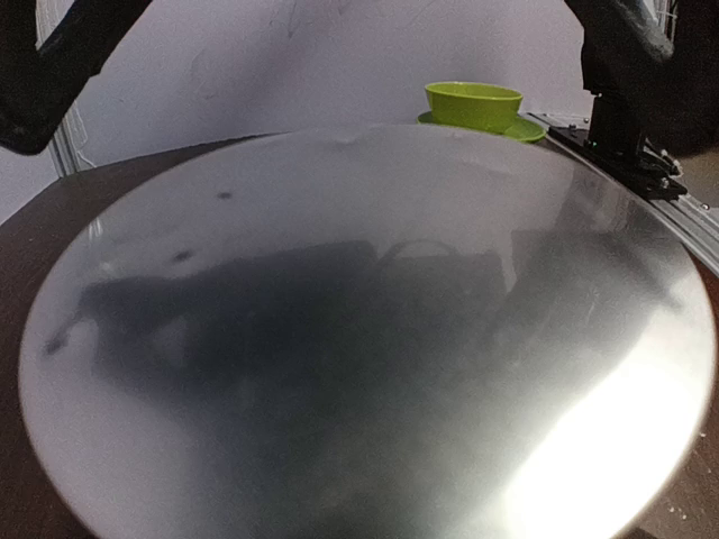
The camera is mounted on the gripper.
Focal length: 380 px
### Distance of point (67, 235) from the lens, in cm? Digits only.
27.2

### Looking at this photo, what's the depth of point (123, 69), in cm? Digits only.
42.5

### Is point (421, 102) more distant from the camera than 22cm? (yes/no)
yes

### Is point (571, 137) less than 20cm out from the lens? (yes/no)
no

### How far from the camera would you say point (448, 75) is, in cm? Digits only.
49.1

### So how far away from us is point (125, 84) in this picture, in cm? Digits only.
44.0

